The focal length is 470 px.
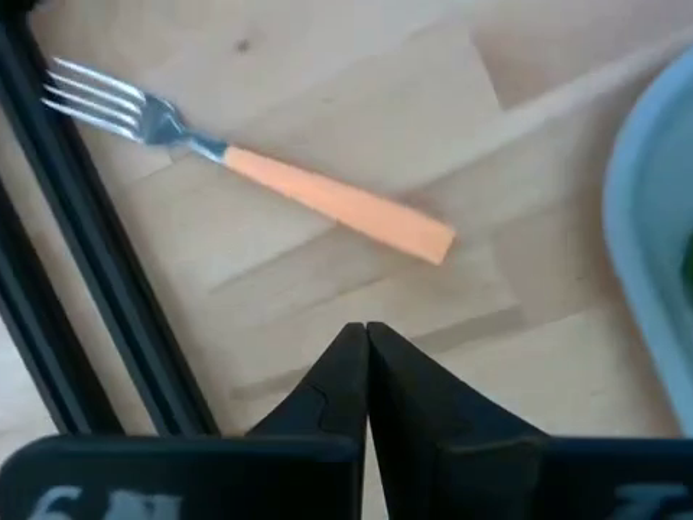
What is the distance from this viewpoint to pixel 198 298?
0.768ft

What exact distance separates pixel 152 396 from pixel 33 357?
0.07 meters

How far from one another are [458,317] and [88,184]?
0.622 ft

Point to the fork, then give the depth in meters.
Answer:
(230, 163), 0.220 meters

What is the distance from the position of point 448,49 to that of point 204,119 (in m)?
0.12

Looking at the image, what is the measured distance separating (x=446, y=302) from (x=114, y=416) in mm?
188

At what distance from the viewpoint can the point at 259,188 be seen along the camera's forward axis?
0.22m

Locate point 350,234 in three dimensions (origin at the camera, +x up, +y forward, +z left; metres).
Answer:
(0.012, 0.221, -0.001)

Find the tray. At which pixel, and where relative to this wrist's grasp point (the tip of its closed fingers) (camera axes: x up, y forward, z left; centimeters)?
(660, 289), offset (0.8, 9.1, -12.7)

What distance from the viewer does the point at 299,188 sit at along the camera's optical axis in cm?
21.7

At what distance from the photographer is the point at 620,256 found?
189mm

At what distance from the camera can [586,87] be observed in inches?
7.86

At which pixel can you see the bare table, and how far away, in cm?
[328,312], 22.7 cm

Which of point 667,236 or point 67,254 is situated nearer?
point 667,236

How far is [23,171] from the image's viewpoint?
0.24 m

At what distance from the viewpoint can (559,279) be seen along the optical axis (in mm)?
211

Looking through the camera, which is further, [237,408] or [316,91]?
[237,408]

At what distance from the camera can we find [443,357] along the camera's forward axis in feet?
0.73

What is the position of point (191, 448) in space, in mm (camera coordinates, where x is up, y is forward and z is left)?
(-14, 34, 12)
